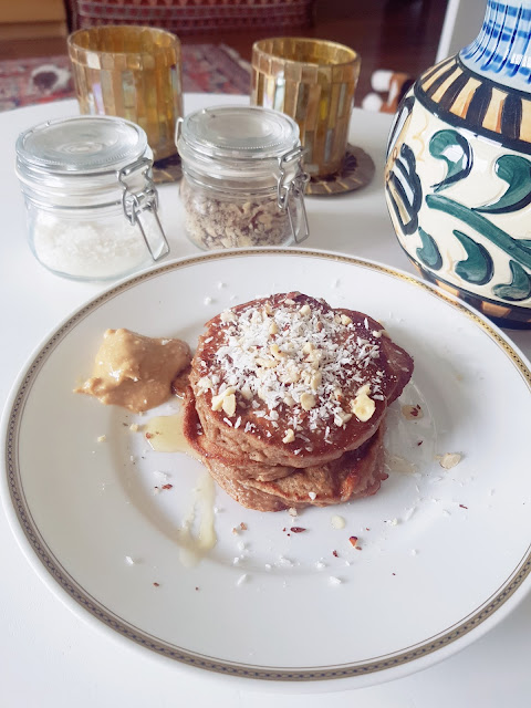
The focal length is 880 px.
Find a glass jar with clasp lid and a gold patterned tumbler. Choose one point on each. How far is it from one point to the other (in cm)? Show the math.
Glass jar with clasp lid: at (90, 197), depth ≈ 54.1 cm
Gold patterned tumbler: at (309, 93), depth ≈ 62.0 cm
Offset in the image plane ≈ 16.4 cm
Depth offset = 62.0 - 54.1 = 7.9 cm
Total distance = √(offset in the image plane² + depth offset²) = √(16.4² + 7.9²) = 18.2 cm
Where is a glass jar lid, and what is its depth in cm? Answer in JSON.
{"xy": [81, 145], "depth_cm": 55.7}
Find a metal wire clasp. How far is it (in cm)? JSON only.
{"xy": [143, 206], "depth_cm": 56.7}
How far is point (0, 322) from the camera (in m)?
0.545
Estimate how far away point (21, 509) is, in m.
0.419
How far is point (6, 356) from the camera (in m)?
0.521
